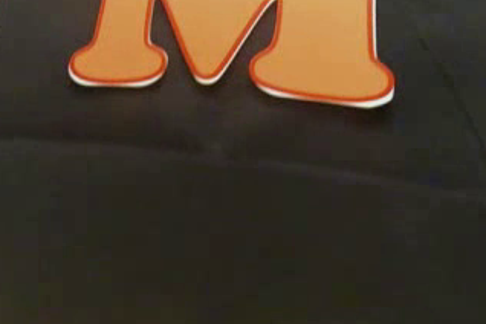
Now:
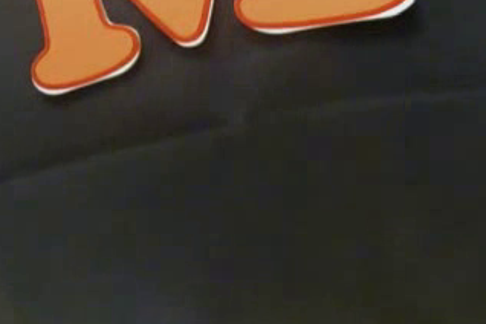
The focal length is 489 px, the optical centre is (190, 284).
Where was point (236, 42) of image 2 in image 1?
[239, 90]
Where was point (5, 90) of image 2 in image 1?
[41, 66]
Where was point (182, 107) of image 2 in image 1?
[176, 128]
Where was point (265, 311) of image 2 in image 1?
[179, 315]
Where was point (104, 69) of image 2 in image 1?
[129, 78]
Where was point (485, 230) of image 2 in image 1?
[380, 293]
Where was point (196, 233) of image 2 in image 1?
[145, 231]
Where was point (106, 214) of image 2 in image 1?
[78, 195]
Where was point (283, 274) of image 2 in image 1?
[202, 284]
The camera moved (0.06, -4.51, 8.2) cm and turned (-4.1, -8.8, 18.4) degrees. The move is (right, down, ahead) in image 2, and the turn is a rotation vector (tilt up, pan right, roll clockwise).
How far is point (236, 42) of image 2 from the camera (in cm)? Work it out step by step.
In image 1: (239, 90)
Lens distortion: too large to triangulate
Depth ≈ 36.7 cm
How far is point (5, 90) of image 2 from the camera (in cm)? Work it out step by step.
In image 1: (41, 66)
Lens distortion: too large to triangulate
Depth ≈ 45.5 cm
